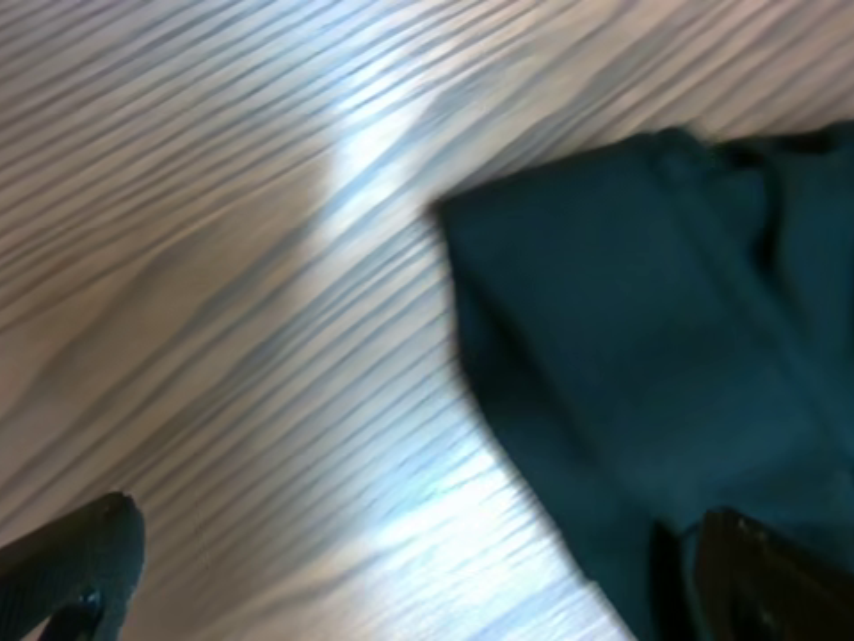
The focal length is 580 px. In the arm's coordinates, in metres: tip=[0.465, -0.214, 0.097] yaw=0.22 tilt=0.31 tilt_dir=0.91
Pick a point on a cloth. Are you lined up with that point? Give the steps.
Cloth: pixel (618, 339)
Going straight down, the gripper lands at: (346, 345)
Gap right in the image ≈ 0.074 m
Gap up in the image ≈ 0.010 m
Image right, in the arm's axes = (cos(yaw), sin(yaw)) = (cos(0.22), sin(0.22)) = (0.976, 0.218)
Image up, in the arm's axes = (-sin(yaw), cos(yaw)) = (-0.218, 0.976)
Move = gap right × image right + gap up × image up = 0.074 × (0.976, 0.218) + 0.010 × (-0.218, 0.976) = (0.070, 0.026) m
New position = tip + move = (0.465, -0.214) + (0.070, 0.026) = (0.535, -0.188) m
Length of the move = √(0.070² + 0.026²) = 0.075 m
Lined up (within 0.02 m)? 0.075 ≥ 0.02, so no
